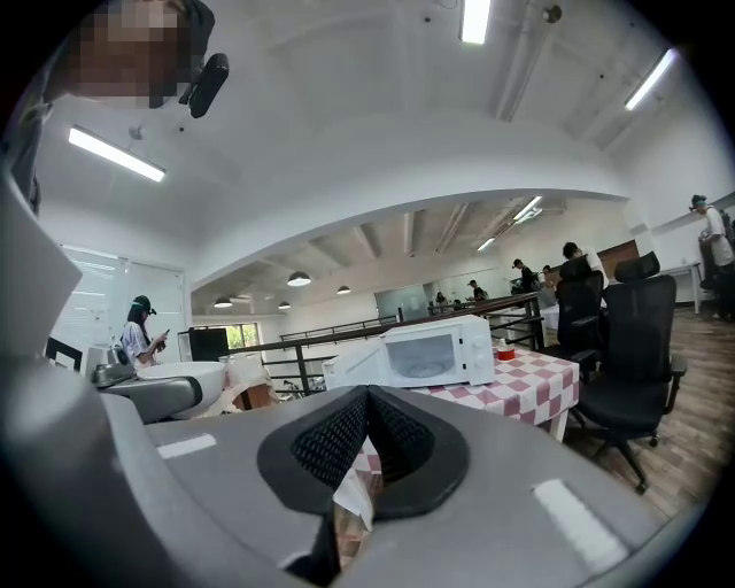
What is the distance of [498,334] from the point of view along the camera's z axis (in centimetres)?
231.5

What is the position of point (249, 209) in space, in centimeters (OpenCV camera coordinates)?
(-160.9, -116.9, 194.6)

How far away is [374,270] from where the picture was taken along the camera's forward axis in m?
5.981

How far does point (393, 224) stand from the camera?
181.50 inches

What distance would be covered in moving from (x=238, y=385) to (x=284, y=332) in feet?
18.052

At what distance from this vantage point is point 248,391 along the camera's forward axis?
52.62 inches

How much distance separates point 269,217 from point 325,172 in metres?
0.878

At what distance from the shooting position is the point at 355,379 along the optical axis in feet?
1.696

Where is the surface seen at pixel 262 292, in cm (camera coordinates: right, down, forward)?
(-355.0, -10.9, 529.1)

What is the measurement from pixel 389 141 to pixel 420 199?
36.72 inches

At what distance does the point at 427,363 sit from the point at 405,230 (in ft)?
15.428

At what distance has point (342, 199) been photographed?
1.718m

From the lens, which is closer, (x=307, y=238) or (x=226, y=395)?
(x=226, y=395)

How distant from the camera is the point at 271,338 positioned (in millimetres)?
5823

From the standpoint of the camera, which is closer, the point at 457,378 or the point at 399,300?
the point at 457,378

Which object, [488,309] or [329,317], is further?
[329,317]

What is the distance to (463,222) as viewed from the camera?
4401 millimetres

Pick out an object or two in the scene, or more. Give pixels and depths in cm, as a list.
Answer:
- microwave (425, 351): 83.9 cm
